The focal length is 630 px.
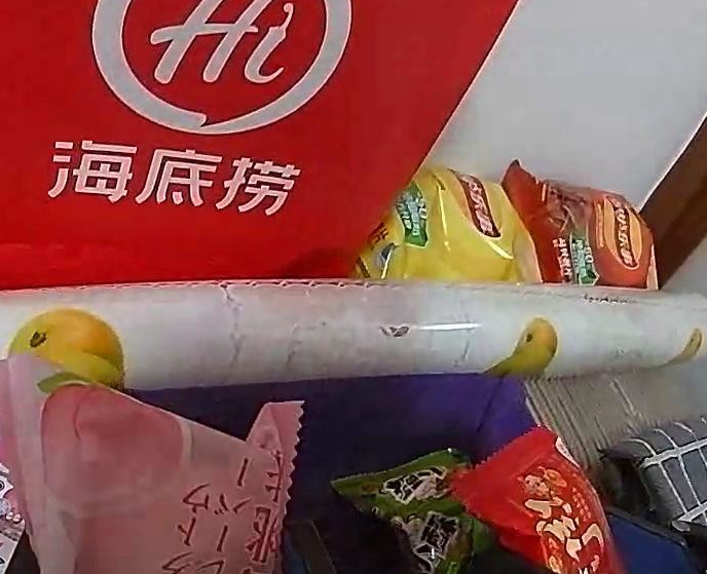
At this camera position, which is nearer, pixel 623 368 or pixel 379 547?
pixel 379 547

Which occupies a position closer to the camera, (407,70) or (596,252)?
(407,70)

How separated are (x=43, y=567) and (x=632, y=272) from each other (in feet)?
1.769

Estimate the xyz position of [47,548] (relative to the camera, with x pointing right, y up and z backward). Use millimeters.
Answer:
(-48, -42, -86)

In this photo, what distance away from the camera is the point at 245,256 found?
0.274 metres

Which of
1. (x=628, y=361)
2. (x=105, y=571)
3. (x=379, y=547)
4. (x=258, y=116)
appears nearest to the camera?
(x=105, y=571)

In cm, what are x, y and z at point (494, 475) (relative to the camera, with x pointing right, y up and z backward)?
(4.4, -5.3, -17.7)

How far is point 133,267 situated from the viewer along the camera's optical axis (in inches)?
9.91

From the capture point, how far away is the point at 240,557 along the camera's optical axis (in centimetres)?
10.2

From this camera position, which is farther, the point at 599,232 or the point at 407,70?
the point at 599,232

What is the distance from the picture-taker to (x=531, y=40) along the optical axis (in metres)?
0.420

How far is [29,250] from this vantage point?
22.3 centimetres

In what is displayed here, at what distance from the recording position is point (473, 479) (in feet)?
0.574

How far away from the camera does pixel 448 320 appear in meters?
0.298

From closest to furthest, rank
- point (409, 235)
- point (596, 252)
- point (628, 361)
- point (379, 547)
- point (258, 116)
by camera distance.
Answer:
point (258, 116) → point (379, 547) → point (409, 235) → point (628, 361) → point (596, 252)

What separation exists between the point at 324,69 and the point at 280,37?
0.023m

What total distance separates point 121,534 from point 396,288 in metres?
0.206

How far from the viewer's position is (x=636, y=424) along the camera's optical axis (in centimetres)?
45.3

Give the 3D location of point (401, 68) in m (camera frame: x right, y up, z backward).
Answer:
(0.022, 0.082, -0.230)

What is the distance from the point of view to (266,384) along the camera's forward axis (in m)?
0.248

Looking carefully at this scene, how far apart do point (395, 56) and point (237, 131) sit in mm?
65

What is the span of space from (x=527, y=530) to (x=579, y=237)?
0.373m
